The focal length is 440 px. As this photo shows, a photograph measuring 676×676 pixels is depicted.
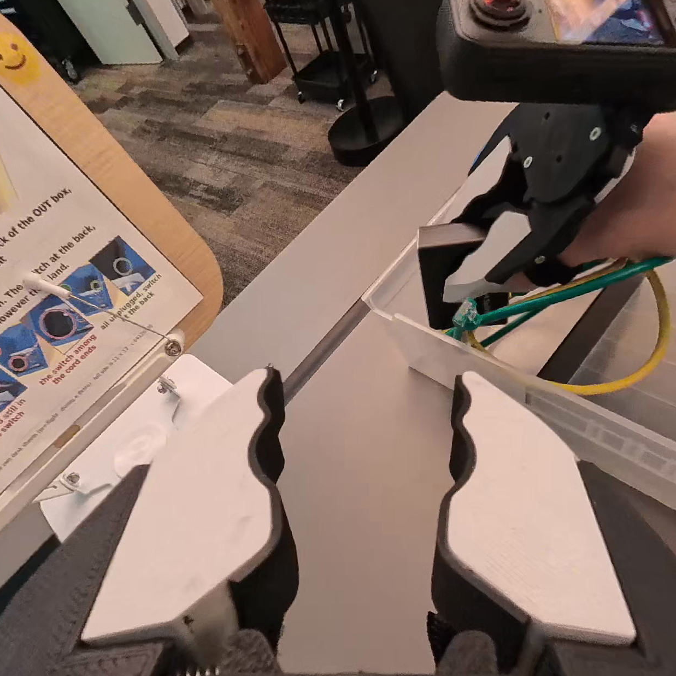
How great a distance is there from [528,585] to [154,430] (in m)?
0.473

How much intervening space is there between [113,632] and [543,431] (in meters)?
0.088

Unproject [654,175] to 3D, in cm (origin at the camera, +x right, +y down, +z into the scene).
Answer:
(16.1, -7.9, 22.6)

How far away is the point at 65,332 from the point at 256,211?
1869mm

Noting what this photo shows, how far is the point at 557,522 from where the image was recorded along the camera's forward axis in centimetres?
7.0

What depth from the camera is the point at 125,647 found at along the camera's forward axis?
57mm

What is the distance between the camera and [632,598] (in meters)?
0.057

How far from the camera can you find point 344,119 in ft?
7.037

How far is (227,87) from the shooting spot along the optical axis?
3103mm

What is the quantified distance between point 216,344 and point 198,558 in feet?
1.595

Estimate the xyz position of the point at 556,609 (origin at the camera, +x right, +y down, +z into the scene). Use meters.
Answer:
(0.032, 0.040, 0.056)

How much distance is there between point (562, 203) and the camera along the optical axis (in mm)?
233

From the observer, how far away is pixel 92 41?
4.248 m

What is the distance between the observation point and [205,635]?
0.195ft

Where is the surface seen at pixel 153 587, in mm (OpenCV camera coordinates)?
(-28, 39, 64)

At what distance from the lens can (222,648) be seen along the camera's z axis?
2.43 inches
